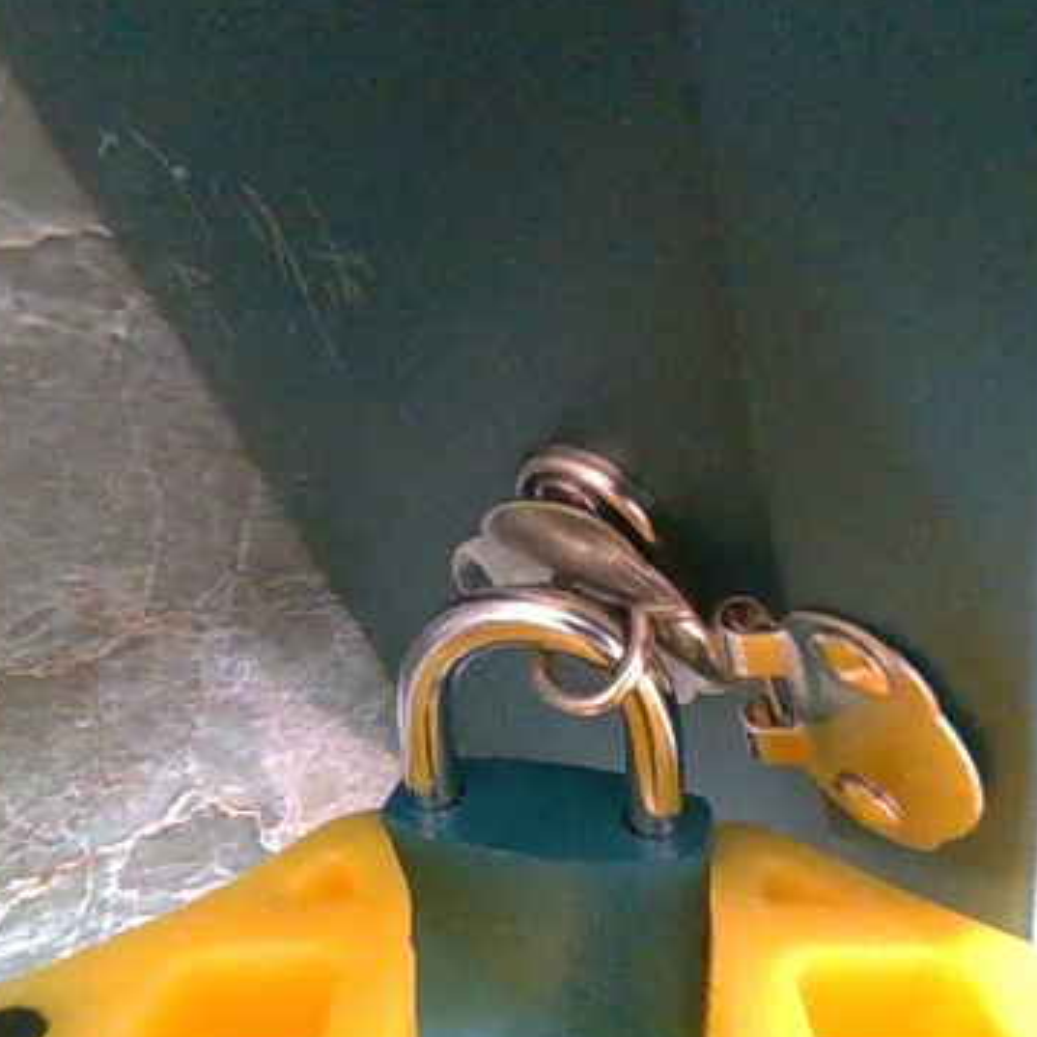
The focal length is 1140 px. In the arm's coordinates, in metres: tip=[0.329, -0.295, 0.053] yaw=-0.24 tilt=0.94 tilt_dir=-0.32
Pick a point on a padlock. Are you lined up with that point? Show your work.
Padlock: pixel (548, 934)
Where the gripper would land if lowered straight down: (238, 704)
Gap right in the image ≈ -0.008 m (as if seen from straight overhead; perspective puts the point's pixel right of the landing spot)
Gap up in the image ≈ 0.008 m (as if seen from straight overhead; perspective puts the point's pixel below the landing spot)
Image right, in the arm's axes = (cos(yaw), sin(yaw)) = (cos(-0.24), sin(-0.24)) = (0.971, -0.238)
Image up, in the arm's axes = (-sin(yaw), cos(yaw)) = (0.238, 0.971)
Move = gap right · image right + gap up · image up = -0.008 · (0.971, -0.238) + 0.008 · (0.238, 0.971) = (-0.006, 0.010) m
Goal = tip + move = (0.329, -0.295) + (-0.006, 0.010) = (0.323, -0.285) m
Distance to move = √((-0.006)² + 0.010²) = 0.012 m
Lined up (within 0.02 m)? 0.012 < 0.02, so yes
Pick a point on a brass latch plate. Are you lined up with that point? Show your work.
Brass latch plate: pixel (870, 740)
Where the gripper would land if lowered straight down: (238, 704)
Gap right in the image ≈ 0.005 m
Gap up in the image ≈ 0.025 m (as if seen from straight overhead; perspective puts the point's pixel below the landing spot)
Image right, in the arm's axes = (cos(yaw), sin(yaw)) = (cos(-0.24), sin(-0.24)) = (0.971, -0.238)
Image up, in the arm's axes = (-sin(yaw), cos(yaw)) = (0.238, 0.971)
Move = gap right · image right + gap up · image up = 0.005 · (0.971, -0.238) + 0.025 · (0.238, 0.971) = (0.011, 0.023) m
Goal = tip + move = (0.329, -0.295) + (0.011, 0.023) = (0.340, -0.272) m
Distance to move = √(0.011² + 0.023²) = 0.025 m
Lined up (within 0.02 m)? 0.025 ≥ 0.02, so no
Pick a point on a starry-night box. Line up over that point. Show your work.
Starry-night box: pixel (508, 126)
Where the gripper would land if lowered straight down: (238, 704)
Gap right in the image ≈ -0.006 m (as if seen from straight overhead; perspective puts the point's pixel right of the landing spot)
Gap up in the image ≈ 0.064 m
Image right, in the arm's axes = (cos(yaw), sin(yaw)) = (cos(-0.24), sin(-0.24)) = (0.971, -0.238)
Image up, in the arm's axes = (-sin(yaw), cos(yaw)) = (0.238, 0.971)
Move = gap right · image right + gap up · image up = -0.006 · (0.971, -0.238) + 0.064 · (0.238, 0.971) = (0.009, 0.064) m
Goal = tip + move = (0.329, -0.295) + (0.009, 0.064) = (0.338, -0.231) m
Distance to move = √(0.009² + 0.064²) = 0.065 m
Lined up before moving (within 0.02 m)? 0.065 ≥ 0.02, so no
